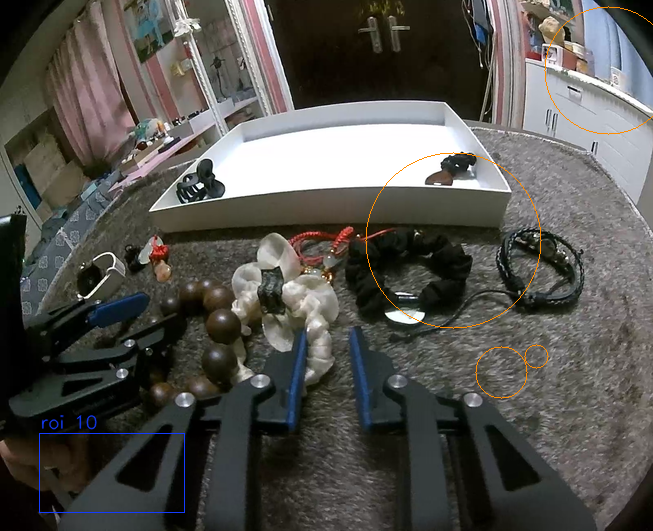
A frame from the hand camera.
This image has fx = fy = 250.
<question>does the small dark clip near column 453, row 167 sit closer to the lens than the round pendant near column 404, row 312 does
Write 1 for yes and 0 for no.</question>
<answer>0</answer>
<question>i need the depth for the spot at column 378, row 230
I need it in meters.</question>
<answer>0.173 m</answer>
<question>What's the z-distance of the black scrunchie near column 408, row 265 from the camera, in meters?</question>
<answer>0.150 m</answer>
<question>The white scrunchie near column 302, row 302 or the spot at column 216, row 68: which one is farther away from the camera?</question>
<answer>the spot at column 216, row 68</answer>
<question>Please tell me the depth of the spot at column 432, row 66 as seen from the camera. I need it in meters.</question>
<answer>1.127 m</answer>
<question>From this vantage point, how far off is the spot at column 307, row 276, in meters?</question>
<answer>0.137 m</answer>
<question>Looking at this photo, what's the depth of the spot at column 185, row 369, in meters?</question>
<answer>0.130 m</answer>
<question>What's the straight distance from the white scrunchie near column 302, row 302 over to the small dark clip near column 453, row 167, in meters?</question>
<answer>0.185 m</answer>
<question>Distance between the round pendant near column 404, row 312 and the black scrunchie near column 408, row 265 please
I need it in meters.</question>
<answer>0.035 m</answer>
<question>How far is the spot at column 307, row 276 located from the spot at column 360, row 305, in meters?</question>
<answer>0.033 m</answer>
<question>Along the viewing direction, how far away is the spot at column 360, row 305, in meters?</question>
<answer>0.134 m</answer>
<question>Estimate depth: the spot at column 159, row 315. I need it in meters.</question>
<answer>0.163 m</answer>
